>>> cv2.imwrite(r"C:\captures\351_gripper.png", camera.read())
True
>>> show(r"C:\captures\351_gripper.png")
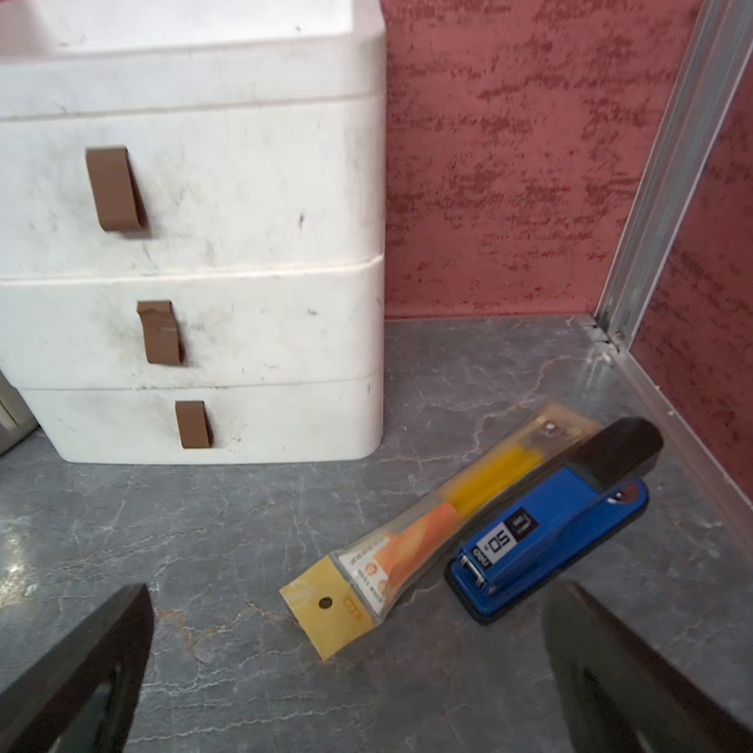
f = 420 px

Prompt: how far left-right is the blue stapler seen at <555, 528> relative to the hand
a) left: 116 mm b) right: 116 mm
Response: b

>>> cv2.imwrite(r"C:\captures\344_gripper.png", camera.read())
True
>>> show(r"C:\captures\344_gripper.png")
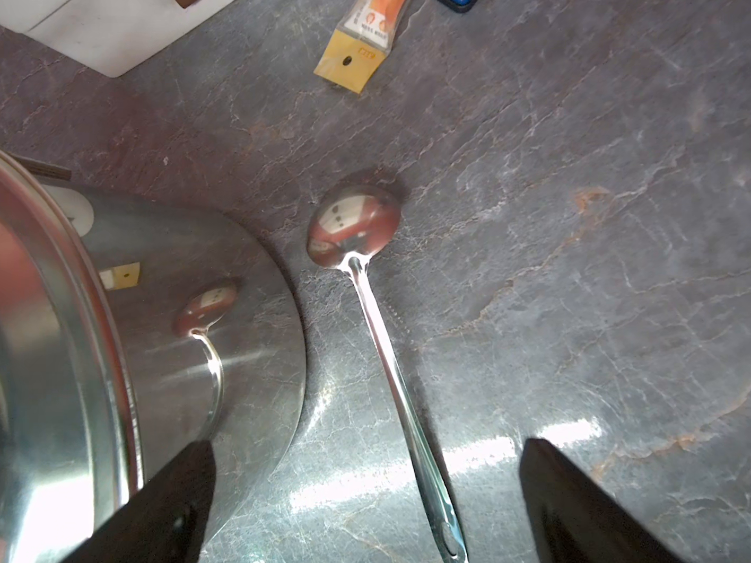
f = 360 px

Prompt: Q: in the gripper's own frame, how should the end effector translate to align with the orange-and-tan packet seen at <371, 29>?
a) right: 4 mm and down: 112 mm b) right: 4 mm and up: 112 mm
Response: b

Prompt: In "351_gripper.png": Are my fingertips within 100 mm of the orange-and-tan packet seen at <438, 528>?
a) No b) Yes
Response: a

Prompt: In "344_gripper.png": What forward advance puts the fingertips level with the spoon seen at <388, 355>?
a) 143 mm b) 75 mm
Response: a

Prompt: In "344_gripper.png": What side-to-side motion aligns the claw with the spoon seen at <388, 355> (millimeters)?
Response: right: 17 mm

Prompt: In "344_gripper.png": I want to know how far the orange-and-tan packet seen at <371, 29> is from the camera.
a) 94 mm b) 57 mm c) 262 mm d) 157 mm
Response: c

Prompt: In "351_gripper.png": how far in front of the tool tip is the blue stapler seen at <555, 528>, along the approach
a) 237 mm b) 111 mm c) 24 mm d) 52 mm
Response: b

